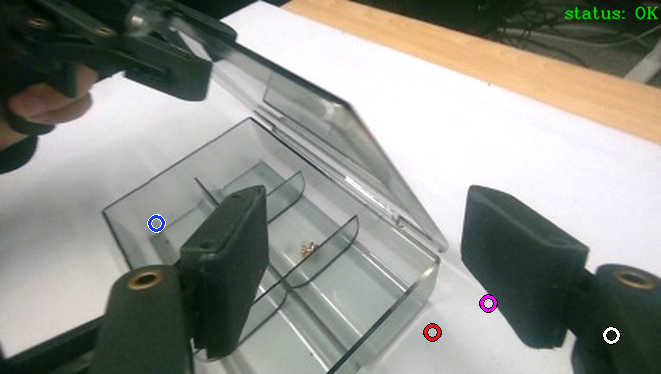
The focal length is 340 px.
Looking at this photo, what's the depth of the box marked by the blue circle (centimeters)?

25.8 centimeters.

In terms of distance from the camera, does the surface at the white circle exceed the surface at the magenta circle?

No.

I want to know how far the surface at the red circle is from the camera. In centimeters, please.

18.7 centimeters.

